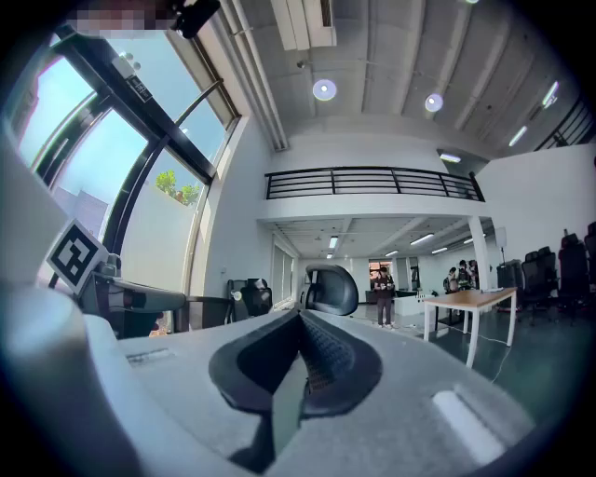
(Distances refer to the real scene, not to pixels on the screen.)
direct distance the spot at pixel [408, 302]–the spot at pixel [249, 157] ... 647 centimetres
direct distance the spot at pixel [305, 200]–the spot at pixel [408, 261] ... 709 centimetres
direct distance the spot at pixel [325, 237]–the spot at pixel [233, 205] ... 307 centimetres
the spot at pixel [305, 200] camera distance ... 276 centimetres
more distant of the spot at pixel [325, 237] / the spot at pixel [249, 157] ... The spot at pixel [325, 237]
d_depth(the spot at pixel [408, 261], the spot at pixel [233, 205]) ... 439 centimetres
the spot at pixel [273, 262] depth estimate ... 370 centimetres
